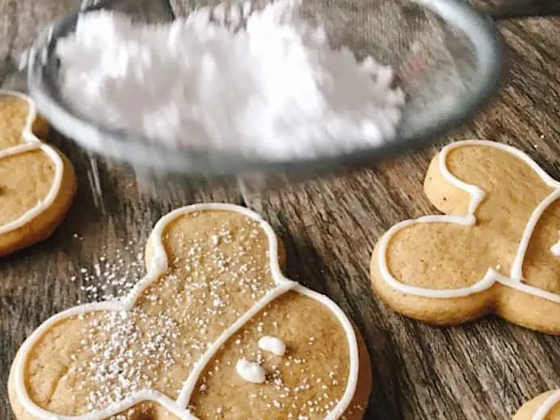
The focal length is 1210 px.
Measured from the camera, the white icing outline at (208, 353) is 10.6in away.
